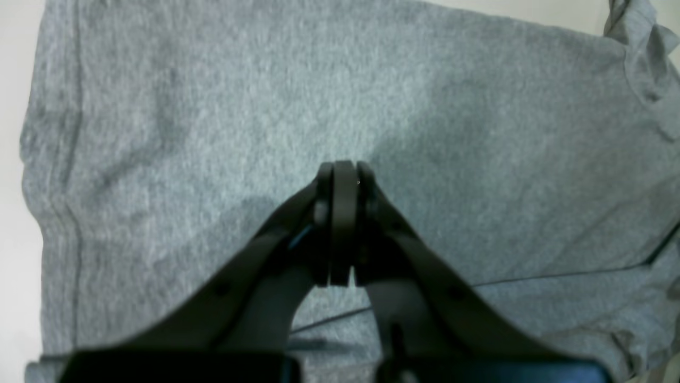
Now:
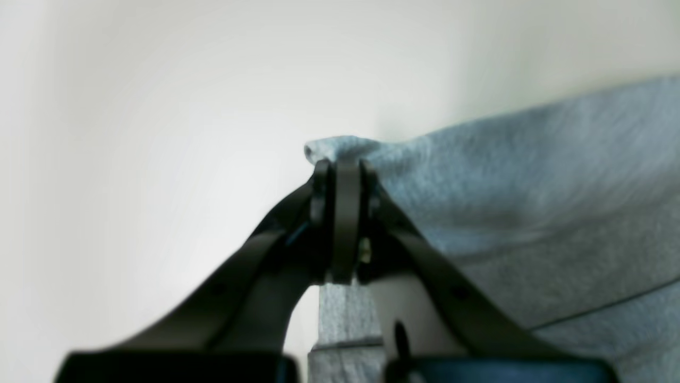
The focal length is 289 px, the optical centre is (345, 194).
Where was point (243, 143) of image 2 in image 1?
[20, 35]
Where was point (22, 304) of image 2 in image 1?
out of view
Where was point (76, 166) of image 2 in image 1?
out of view
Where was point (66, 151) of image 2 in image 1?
out of view
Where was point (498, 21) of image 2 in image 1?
out of view
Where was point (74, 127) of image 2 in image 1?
out of view
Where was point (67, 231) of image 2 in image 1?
out of view
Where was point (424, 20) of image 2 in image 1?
out of view
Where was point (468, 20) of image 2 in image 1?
out of view
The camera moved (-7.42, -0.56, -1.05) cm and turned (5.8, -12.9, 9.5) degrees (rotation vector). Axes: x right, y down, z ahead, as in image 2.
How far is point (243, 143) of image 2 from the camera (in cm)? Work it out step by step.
Match in image 1: (20, 35)
Lens distortion: too large to triangulate
Estimated depth: about 20.2 cm
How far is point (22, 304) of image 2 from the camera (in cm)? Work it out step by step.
Match in image 1: out of view, so can't triangulate
Estimated depth: about 18.0 cm
